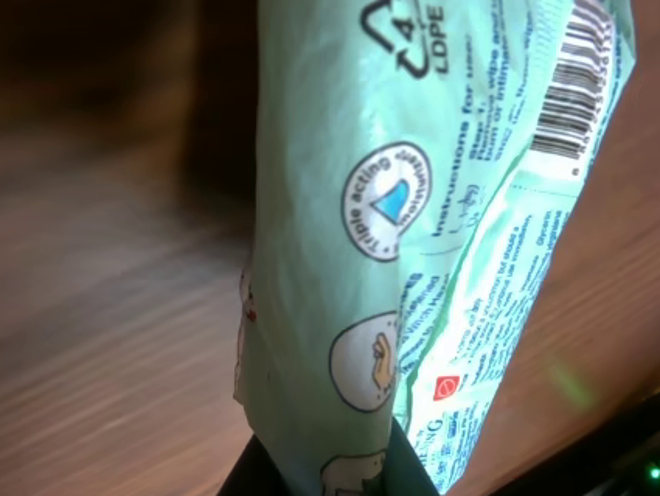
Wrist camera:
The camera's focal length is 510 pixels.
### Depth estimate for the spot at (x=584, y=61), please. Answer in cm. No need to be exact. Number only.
10

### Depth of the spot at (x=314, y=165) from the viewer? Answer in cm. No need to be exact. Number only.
7

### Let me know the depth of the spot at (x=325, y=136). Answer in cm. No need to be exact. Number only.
6

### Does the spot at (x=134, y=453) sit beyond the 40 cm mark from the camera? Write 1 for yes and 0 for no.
0

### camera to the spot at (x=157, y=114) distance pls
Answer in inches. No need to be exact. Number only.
4

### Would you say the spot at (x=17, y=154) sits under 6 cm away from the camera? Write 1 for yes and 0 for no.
0

